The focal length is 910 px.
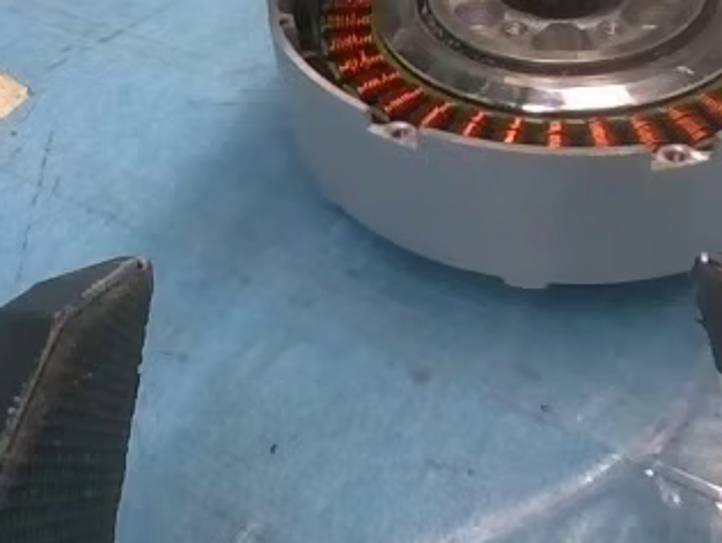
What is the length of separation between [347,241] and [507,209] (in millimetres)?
38

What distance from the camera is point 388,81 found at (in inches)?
5.20

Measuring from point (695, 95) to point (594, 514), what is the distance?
0.058m

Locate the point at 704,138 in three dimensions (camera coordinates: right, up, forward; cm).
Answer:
(4.5, 1.8, 12.0)

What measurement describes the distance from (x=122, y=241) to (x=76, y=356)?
7.5 centimetres

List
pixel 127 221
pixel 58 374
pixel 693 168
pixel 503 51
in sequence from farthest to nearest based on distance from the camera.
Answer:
pixel 127 221 → pixel 503 51 → pixel 693 168 → pixel 58 374

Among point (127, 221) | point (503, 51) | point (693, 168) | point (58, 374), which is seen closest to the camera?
point (58, 374)

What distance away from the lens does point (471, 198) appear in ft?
0.392

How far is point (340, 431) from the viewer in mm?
126

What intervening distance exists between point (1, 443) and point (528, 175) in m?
0.071

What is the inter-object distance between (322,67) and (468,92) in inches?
1.06

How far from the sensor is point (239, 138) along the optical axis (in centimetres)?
17.0

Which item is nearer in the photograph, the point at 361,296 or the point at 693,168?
the point at 693,168

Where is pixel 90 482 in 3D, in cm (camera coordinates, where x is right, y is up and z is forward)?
(-2.6, -2.1, 8.9)

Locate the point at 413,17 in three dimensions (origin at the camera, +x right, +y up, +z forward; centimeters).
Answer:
(0.8, 4.0, 14.1)

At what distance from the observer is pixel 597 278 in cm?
12.6

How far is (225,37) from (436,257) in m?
0.089

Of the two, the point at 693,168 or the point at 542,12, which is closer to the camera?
the point at 693,168

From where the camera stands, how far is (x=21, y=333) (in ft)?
0.257

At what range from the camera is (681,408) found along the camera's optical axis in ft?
0.410

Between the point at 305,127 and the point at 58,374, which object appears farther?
the point at 305,127

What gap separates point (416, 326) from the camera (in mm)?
137

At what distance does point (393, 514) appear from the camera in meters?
0.118
